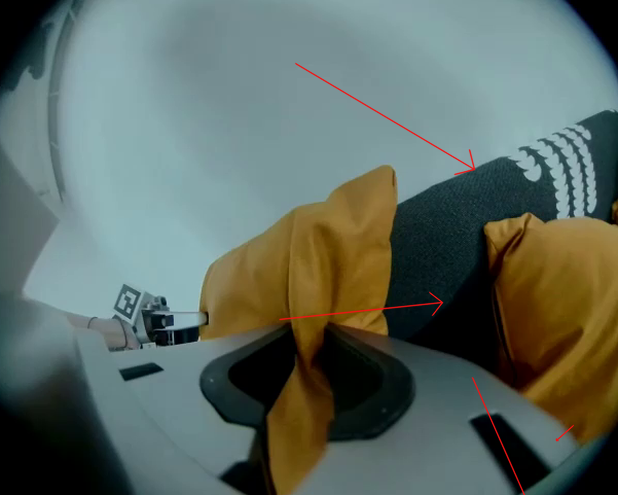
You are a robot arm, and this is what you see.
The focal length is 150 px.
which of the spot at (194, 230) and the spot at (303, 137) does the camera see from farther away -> The spot at (194, 230) is the farther one.
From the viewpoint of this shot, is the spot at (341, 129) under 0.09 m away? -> No
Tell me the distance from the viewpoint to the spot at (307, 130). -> 0.184 m, roughly.
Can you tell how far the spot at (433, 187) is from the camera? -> 0.178 m or so.
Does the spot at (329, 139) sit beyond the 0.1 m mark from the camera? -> Yes
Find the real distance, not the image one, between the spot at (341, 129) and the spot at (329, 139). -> About 0.022 m.
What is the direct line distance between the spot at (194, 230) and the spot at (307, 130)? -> ~0.344 m
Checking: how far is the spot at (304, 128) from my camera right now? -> The camera is 0.182 m from the spot at (304, 128).
